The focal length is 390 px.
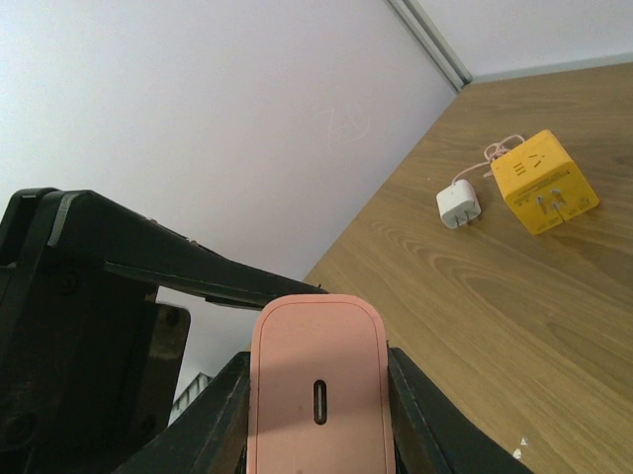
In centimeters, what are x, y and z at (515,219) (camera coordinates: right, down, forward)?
(20.2, -1.9, 39.3)

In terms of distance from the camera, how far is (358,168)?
69.0 cm

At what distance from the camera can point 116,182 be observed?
1.917 feet

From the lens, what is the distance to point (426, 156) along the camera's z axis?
0.61 metres

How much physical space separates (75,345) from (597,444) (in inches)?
11.37

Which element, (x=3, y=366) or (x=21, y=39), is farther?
(x=21, y=39)

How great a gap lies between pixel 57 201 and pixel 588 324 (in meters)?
0.33

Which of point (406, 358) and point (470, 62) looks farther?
point (470, 62)

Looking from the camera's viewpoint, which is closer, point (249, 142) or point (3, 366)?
point (3, 366)

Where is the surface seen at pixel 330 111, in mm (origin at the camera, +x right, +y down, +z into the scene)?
(21, -214, 647)

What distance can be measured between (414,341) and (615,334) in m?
0.17

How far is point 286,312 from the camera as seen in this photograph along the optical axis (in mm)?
81

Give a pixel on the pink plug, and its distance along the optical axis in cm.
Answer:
(318, 415), 7.5 cm

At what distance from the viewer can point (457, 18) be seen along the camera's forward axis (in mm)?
582

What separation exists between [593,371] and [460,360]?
103 mm

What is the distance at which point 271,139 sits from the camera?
0.63 meters

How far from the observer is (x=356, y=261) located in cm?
57.1

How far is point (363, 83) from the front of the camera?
649 millimetres
